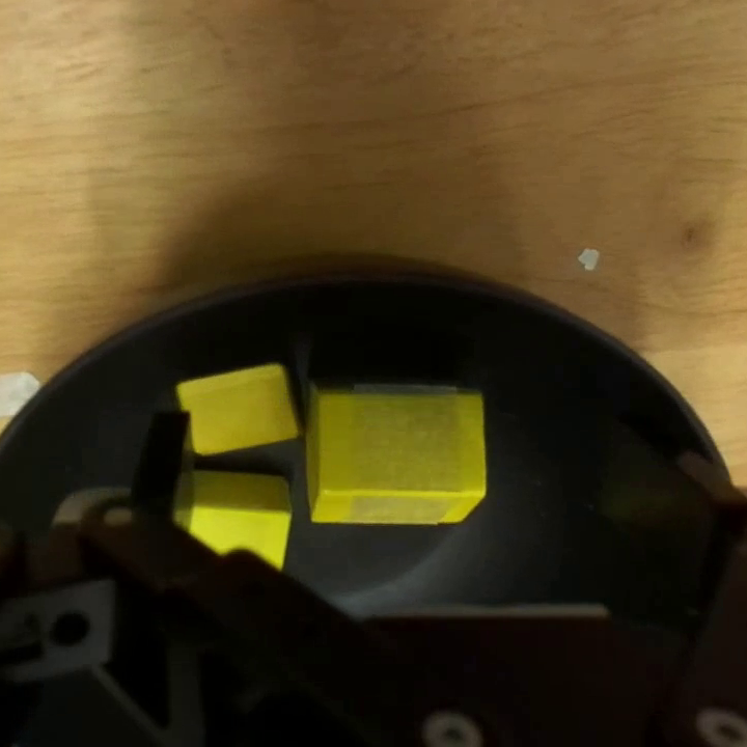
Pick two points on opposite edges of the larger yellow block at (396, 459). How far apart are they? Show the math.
Real size ≈ 3.4 cm
Edges: (396, 387), (396, 524)
Size in the image = 524 − 387 = 137 px
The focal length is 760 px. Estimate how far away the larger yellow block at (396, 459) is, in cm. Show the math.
Distance = focal length × real size ÷ size in the image = 760 × 3.4 ÷ 137 = 18.9 cm
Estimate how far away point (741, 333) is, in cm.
21.0
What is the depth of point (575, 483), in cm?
20.7
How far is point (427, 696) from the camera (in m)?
0.07
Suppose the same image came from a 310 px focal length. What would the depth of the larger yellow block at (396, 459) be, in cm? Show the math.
Distance = focal length × real size ÷ size in the image = 310 × 3.4 ÷ 137 = 7.7 cm
